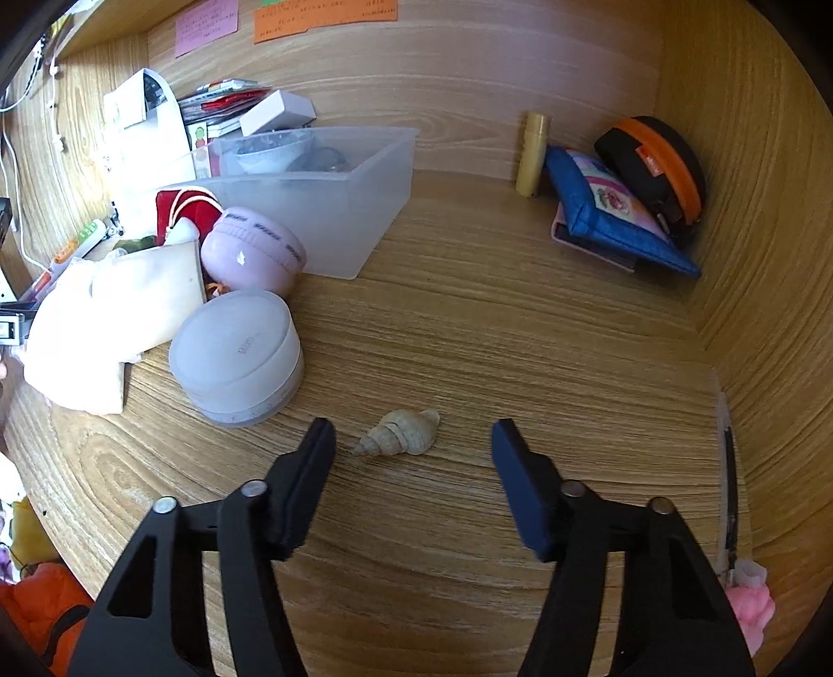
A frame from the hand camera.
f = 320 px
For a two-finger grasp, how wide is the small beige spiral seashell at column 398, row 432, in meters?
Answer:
Approximately 0.018 m.
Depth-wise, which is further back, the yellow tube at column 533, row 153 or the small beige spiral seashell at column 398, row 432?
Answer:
The yellow tube.
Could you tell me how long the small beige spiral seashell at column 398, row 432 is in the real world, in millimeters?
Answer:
Approximately 29 mm.
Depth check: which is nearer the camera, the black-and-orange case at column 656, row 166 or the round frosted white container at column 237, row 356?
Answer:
The round frosted white container.
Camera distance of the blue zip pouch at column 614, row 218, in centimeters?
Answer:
Approximately 18.4 cm.
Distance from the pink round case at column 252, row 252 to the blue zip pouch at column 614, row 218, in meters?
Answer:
Approximately 0.232 m.
